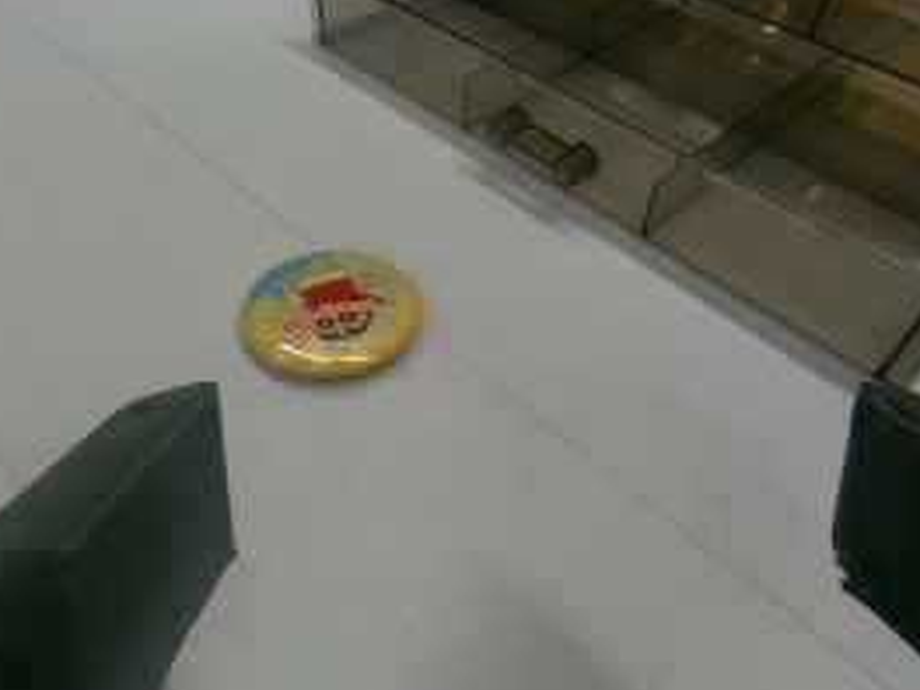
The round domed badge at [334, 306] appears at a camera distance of 186 millimeters.
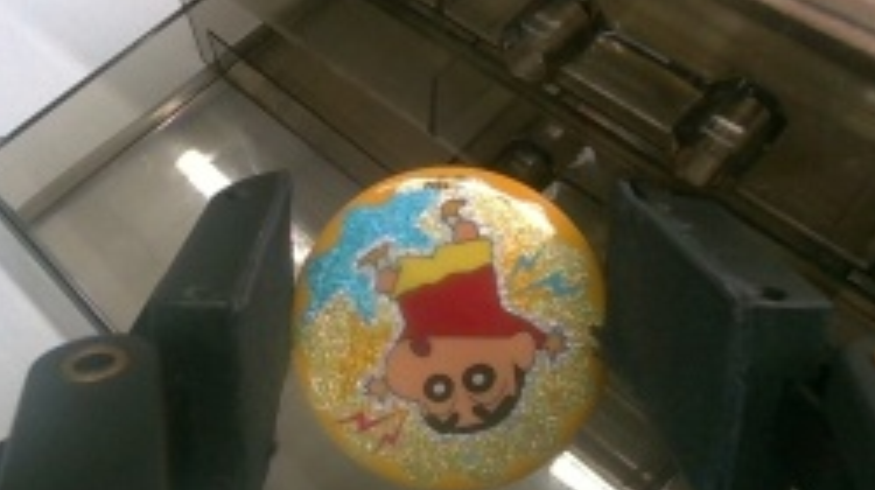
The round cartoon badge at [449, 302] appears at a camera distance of 86 millimeters.
